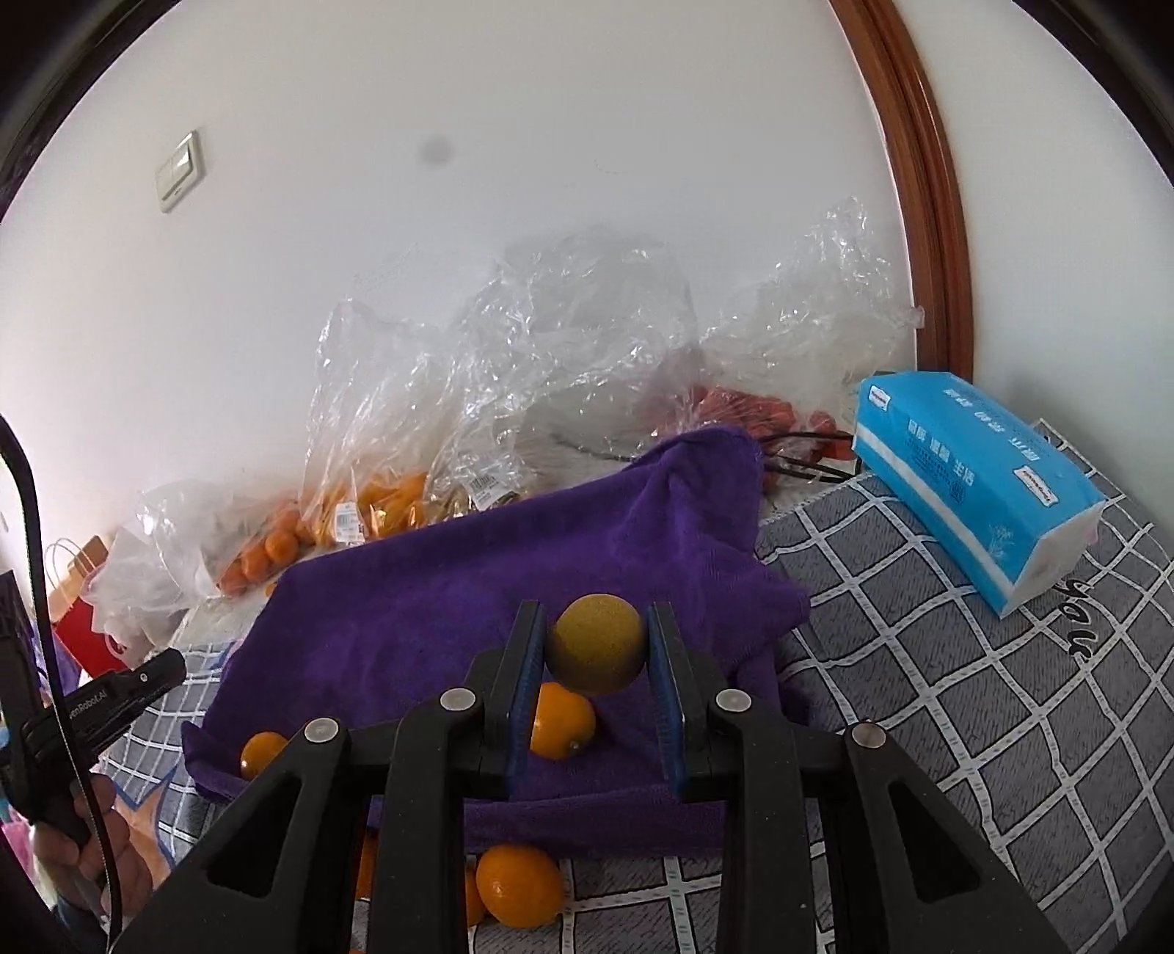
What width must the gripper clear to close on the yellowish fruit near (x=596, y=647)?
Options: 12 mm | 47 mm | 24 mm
24 mm
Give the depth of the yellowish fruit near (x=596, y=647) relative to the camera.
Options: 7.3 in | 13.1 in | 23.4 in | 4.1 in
4.1 in
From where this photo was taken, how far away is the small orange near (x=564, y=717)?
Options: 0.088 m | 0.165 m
0.165 m
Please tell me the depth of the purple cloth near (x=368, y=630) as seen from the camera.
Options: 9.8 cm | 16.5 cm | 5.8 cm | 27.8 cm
27.8 cm
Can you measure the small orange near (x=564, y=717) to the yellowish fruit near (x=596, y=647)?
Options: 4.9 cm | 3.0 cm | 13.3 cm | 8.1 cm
8.1 cm
